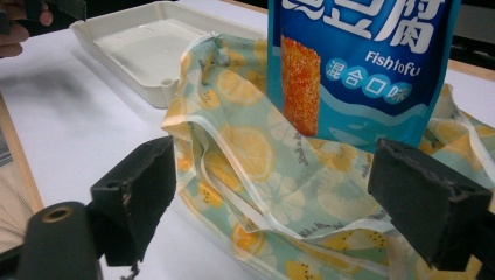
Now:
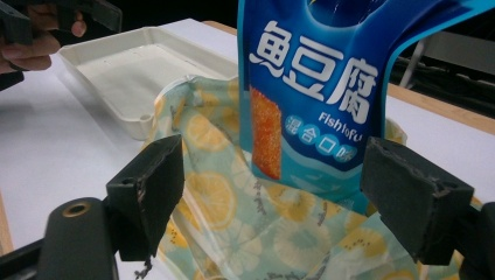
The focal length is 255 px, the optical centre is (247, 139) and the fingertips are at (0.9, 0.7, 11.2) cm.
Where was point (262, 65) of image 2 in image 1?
[297, 11]
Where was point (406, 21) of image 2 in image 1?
out of view
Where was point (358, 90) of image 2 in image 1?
[418, 15]
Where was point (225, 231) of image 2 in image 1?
[265, 184]
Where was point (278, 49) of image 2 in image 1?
out of view
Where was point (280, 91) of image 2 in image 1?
[321, 33]
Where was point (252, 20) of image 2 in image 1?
out of view
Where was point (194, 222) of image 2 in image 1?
[227, 181]
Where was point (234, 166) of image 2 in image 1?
[270, 118]
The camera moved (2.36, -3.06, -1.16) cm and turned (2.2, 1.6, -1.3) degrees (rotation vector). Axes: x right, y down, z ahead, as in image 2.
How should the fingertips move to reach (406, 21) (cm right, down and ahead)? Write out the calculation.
In image 1: out of view, so can't triangulate
Depth by eye ≈ 13.2 cm
Right of the camera ≈ 8.4 cm
Down from the camera ≈ -6.2 cm
From the fingertips = (right, down, depth) - fingertips = (8.4, -6.2, 13.2) - (0.9, 0.7, 11.2) = (7.5, -6.9, 2.0) cm
Between the fingers? no
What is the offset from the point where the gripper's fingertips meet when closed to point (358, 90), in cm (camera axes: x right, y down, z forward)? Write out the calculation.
In image 1: (418, 15)
Lens distortion: small
With the camera's turn undone = (418, 15) rotated by (-2.2, -1.6, 1.3) degrees = (408, 33)
Disparity in y = 33 - 90 = -57 px
Pixels from centre = 33 - 139 = -106 px
Depth = (focal length · move down - pixels from centre · move ahead) / disparity = (255 · (-3.06) - (-106) · (-1.16)) / (-57) = (-780.3 - 122.96) / (-57) = -903.26 / (-57) = 15.8 cm
Right of the camera = (x - centre x) · depth / focal length = (358 - 247) · 15.8 / 255 = 6.9 cm
Down from the camera = (y - centre y) · depth / focal length = (90 - 139) · 15.8 / 255 = -3.0 cm
From the fingertips = (right, down, depth) - fingertips = (6.9, -3.0, 15.8) - (0.9, 0.7, 11.2) = (6.0, -3.7, 4.6) cm
Between the fingers? no
